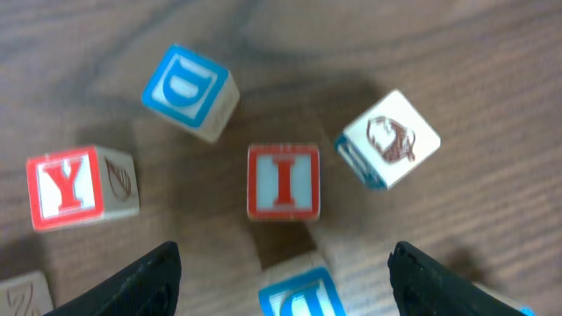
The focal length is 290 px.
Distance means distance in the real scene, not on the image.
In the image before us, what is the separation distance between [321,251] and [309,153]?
5.5cm

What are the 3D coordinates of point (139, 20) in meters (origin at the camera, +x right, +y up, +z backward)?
(-0.081, 0.078, -0.159)

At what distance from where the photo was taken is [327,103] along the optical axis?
153mm

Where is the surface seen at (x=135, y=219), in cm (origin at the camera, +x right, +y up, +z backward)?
(-7.5, -3.1, -14.5)

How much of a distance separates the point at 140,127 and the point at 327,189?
0.104 m

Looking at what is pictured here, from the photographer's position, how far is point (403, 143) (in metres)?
0.118

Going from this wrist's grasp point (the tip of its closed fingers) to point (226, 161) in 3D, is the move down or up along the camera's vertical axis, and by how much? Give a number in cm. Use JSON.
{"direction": "up", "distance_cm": 3.2}

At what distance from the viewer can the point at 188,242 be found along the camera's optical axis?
143 millimetres

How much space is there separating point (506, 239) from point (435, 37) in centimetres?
11.3

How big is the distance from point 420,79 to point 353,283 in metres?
0.113

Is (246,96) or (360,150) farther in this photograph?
(246,96)

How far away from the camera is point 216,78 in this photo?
0.122 meters

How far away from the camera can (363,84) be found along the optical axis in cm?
15.4

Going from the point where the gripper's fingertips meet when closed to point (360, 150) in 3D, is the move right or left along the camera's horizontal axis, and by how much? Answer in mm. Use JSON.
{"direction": "right", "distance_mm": 33}

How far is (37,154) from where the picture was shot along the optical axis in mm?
149

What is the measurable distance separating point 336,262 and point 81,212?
0.380 feet

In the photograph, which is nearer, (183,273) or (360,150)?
(360,150)

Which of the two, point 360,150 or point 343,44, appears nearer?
point 360,150

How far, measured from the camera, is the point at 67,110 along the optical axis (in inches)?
5.99

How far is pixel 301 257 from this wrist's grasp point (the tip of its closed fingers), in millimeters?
46

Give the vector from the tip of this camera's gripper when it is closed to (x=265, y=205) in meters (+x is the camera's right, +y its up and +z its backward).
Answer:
(-0.006, 0.015, -0.020)

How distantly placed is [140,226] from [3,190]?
7.5cm

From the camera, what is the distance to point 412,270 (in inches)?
3.03

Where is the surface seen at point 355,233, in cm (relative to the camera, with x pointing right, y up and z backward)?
(3.6, -3.8, -14.3)

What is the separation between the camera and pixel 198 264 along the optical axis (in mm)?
141
